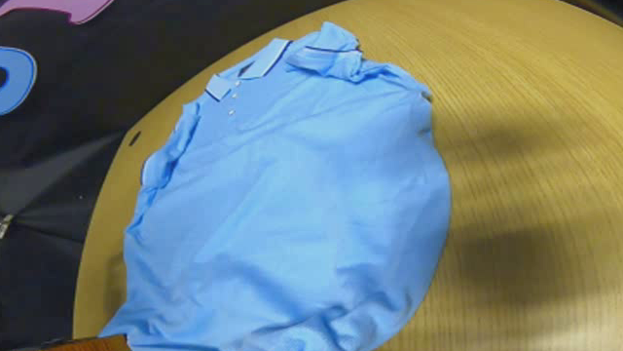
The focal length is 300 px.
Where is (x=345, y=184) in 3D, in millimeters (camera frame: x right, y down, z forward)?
(25, 7, 218)

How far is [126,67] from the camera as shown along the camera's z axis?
54.9 cm

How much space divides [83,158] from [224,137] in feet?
2.199

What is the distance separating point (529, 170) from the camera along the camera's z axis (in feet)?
0.501

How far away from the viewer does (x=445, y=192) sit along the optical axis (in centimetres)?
17.8

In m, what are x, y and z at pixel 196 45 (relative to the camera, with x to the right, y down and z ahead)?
(-0.242, -0.365, 0.563)

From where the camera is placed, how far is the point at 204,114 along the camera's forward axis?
0.435 meters

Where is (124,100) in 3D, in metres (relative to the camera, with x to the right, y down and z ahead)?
(-0.504, -0.287, 0.675)

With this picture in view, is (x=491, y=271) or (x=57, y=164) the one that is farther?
(x=57, y=164)

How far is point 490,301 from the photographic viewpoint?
0.128 meters

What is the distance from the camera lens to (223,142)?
13.85 inches

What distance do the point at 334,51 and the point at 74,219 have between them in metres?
0.976

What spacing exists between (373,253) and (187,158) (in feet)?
1.018

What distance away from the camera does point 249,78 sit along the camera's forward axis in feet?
1.344

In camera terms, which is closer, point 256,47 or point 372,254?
point 372,254

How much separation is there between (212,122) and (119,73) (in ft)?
1.405

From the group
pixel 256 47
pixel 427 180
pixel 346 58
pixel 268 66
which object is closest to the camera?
pixel 427 180

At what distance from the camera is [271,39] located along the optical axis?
1.667 ft

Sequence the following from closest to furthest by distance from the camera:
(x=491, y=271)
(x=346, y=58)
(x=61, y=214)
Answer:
(x=491, y=271) → (x=346, y=58) → (x=61, y=214)

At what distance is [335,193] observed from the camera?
21.8cm

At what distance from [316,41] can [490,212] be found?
323 millimetres

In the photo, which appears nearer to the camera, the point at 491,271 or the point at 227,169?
the point at 491,271

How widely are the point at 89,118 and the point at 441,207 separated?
0.894 metres
